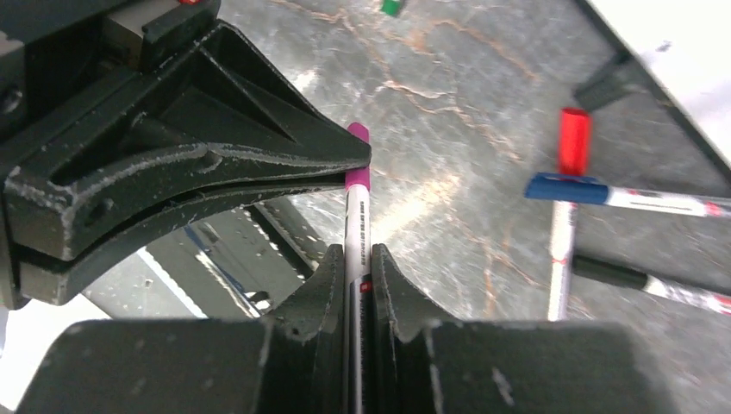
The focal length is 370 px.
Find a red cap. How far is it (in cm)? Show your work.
Location: (573, 142)
Endpoints: (572, 174), (576, 108)
Size in pixels = √((576 - 572)² + (174 - 108)²) = 66 px
True size ≈ 3.5 cm
Depth = focal length · true size / size in pixels = 370 · 3.5 / 66 = 19.6 cm
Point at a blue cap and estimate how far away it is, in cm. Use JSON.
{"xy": [565, 188], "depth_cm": 19.7}
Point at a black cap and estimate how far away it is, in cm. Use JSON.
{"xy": [603, 272], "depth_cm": 21.9}
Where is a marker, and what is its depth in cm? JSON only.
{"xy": [357, 216], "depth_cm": 14.7}
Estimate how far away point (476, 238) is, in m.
0.243
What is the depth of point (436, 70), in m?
0.212
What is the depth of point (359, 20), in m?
0.213
